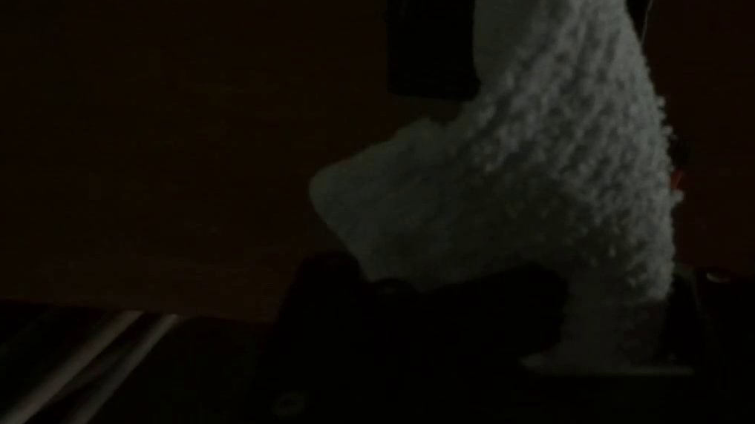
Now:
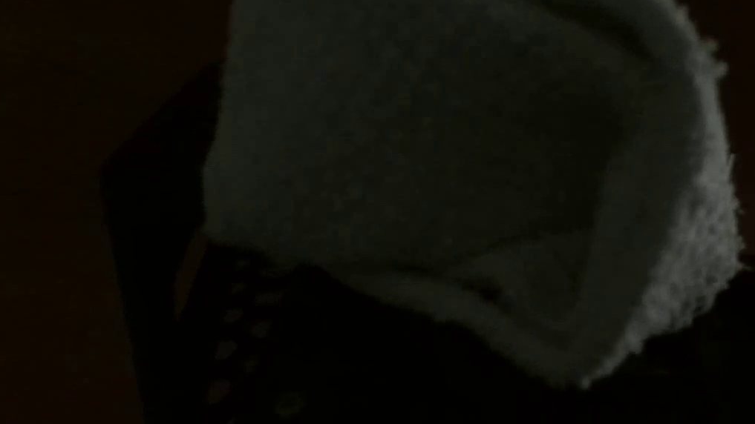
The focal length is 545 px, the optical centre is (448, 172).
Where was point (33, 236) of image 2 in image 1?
[338, 47]
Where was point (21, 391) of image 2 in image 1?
[328, 138]
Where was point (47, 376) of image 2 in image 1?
[341, 130]
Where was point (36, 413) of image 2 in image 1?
[334, 152]
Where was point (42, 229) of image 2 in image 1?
[342, 43]
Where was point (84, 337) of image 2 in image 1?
[359, 108]
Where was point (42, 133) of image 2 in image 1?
out of view
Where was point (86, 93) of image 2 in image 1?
out of view
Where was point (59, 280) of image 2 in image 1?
[349, 73]
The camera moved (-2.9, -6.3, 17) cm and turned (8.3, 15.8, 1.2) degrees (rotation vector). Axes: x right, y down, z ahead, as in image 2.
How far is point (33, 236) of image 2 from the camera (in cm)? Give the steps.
Same point in image 1: (338, 47)
Lens distortion: small
Corrected for the turn = (338, 47) rotated by (-8.3, -15.8, -1.2) degrees = (170, 124)
Disparity in x = 170 - 33 = 137 px
Pixels from centre = 170 - 448 = -278 px
Depth = (focal length * move right - pixels from centre * move ahead) / disparity = (545 * (-2.9) - (-278) * 17) / 137 = (-1580.5 - (-4726)) / 137 = 3145.5 / 137 = 23.0 cm
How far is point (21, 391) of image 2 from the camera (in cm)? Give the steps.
Same point in image 1: (328, 138)
Lens distortion: small
Corrected for the turn = (328, 138) rotated by (-8.3, -15.8, -1.2) degrees = (155, 223)
Disparity in y = 223 - 391 = -168 px
Pixels from centre = 223 - 172 = 51 px
Depth = (focal length * move down - pixels from centre * move ahead) / disparity = (545 * (-6.3) - 51 * 17) / (-168) = (-3433.5 - 867) / (-168) = -4300.5 / (-168) = 25.6 cm
